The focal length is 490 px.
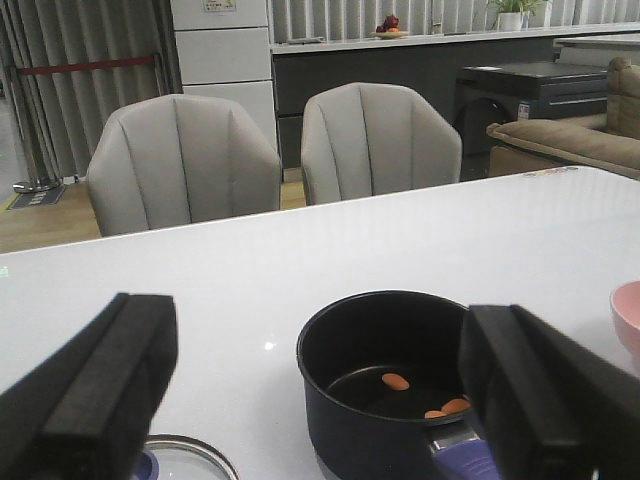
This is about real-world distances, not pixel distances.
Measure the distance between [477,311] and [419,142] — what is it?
135.9 cm

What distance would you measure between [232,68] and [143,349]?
10.333 ft

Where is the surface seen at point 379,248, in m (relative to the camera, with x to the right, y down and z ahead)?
(0.092, 0.048, 0.770)

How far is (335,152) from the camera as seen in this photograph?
1.38 metres

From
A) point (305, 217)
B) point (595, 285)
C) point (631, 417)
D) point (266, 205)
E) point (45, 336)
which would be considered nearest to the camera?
point (631, 417)

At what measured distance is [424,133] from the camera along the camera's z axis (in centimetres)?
140.4

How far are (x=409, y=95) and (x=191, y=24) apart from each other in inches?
77.35

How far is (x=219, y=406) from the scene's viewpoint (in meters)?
0.47

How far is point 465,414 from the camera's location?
32.6 centimetres

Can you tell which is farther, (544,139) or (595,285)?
(544,139)

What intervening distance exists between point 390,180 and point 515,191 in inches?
20.02

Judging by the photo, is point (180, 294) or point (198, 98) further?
point (198, 98)

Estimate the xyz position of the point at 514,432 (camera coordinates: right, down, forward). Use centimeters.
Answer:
(3.2, 3.5, 8.1)

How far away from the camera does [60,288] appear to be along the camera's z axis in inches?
27.35

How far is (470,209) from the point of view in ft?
2.97

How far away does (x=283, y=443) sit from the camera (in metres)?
0.42

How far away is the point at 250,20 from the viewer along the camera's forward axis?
9.748 feet

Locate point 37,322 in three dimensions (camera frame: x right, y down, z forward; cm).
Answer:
(-35.4, 13.1, 61.8)

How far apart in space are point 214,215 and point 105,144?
32.6 cm

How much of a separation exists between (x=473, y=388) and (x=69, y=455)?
0.237ft

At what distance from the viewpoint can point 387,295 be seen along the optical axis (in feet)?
1.54

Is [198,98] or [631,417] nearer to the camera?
[631,417]

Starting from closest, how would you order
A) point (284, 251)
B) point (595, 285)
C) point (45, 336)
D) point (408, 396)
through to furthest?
1. point (408, 396)
2. point (45, 336)
3. point (595, 285)
4. point (284, 251)
